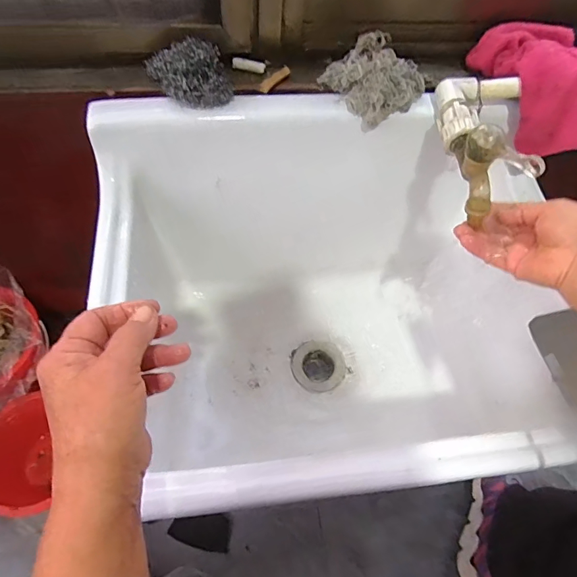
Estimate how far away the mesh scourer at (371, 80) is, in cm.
48.5
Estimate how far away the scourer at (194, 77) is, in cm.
45.0
